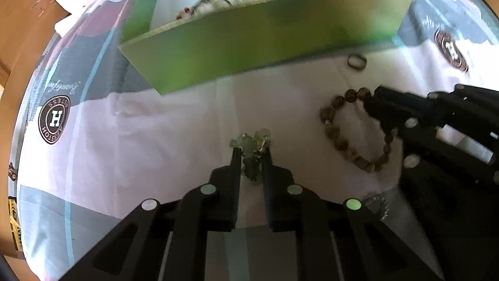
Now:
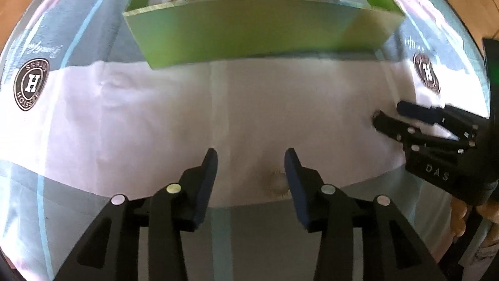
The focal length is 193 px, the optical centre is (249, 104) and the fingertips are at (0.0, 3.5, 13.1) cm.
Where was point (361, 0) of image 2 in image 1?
out of view
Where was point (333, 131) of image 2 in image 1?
[351, 133]
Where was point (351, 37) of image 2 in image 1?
[362, 28]
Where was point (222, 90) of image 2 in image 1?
[229, 107]
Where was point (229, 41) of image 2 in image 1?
[231, 56]
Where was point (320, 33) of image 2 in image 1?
[327, 29]
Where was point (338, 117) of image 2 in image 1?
[357, 117]
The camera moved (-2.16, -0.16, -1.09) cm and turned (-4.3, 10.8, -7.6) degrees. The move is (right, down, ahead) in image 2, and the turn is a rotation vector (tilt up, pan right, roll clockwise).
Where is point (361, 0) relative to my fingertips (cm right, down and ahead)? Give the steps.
Same point in image 1: out of view, so can't triangulate
Depth ≈ 21.3 cm
Right of the camera ≈ 16.0 cm
Down from the camera ≈ -14.9 cm
Offset = (right, down, depth) - fingertips = (16.0, -14.9, 21.3) - (0.0, 3.5, 13.1) = (16.0, -18.4, 8.2) cm
Between the fingers? no
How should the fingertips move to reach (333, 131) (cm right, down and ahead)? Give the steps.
Same point in image 1: (351, 133)
Lens distortion: too large to triangulate
Depth ≈ 16.1 cm
Right of the camera ≈ 7.5 cm
Down from the camera ≈ 2.5 cm
Offset = (right, down, depth) - fingertips = (7.5, 2.5, 16.1) - (0.0, 3.5, 13.1) = (7.5, -1.0, 3.0) cm
Between the fingers? no
